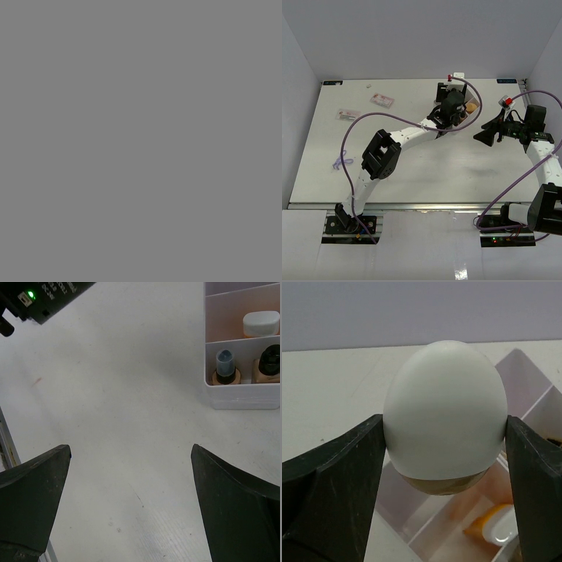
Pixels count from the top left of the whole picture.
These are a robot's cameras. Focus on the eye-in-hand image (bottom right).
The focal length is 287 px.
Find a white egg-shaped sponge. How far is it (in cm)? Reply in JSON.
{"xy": [446, 405], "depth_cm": 13.0}
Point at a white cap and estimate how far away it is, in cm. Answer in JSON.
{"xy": [494, 529], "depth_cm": 20.3}
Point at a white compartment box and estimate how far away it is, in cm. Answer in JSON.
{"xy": [549, 396], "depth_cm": 28.5}
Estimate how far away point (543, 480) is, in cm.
8.2
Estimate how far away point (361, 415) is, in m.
0.395
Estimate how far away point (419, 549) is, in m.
0.205
